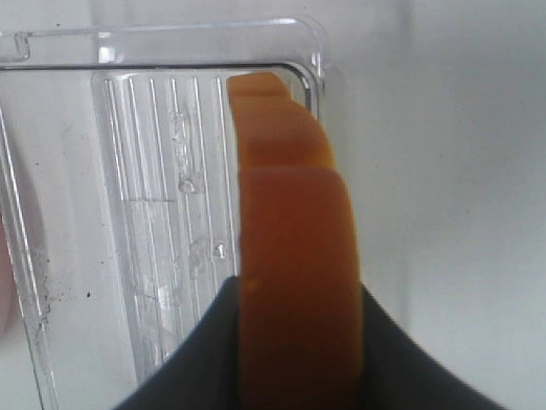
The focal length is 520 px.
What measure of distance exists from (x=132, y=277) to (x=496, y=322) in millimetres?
167

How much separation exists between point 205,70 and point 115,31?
4.6cm

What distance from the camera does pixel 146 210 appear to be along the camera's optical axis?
248mm

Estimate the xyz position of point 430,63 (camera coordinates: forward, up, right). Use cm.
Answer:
(17.5, 4.8, 5.3)

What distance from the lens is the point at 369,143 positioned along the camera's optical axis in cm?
19.3

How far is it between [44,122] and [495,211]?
8.19 inches

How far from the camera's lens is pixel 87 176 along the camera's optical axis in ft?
0.843

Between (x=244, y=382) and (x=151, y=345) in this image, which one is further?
(x=151, y=345)

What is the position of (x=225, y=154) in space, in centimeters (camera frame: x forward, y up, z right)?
(21.9, 2.1, -2.0)

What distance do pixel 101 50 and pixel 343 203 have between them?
179 mm

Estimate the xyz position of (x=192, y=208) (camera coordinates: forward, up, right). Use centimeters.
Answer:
(23.6, -0.2, -3.6)

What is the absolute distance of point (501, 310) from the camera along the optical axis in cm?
19.3

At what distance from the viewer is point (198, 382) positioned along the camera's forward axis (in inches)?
3.09

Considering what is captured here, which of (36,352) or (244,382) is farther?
(36,352)

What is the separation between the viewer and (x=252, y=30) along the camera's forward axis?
0.196m

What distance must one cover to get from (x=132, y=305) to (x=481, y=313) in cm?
16.7

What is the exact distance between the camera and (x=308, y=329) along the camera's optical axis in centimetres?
7.9

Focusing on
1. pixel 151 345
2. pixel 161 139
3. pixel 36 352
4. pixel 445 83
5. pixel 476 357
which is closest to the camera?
pixel 445 83

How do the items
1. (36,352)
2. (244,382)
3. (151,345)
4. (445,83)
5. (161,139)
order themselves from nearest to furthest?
1. (244,382)
2. (445,83)
3. (161,139)
4. (151,345)
5. (36,352)

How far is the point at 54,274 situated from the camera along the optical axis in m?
0.292

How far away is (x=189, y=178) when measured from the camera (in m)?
0.231

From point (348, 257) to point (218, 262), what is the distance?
16.2 centimetres

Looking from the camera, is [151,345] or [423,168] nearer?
[423,168]
